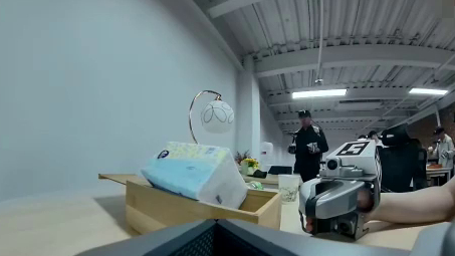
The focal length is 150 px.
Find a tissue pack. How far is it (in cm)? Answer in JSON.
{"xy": [202, 173], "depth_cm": 17.8}
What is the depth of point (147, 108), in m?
1.122
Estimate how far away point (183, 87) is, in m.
1.448
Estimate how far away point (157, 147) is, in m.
1.210
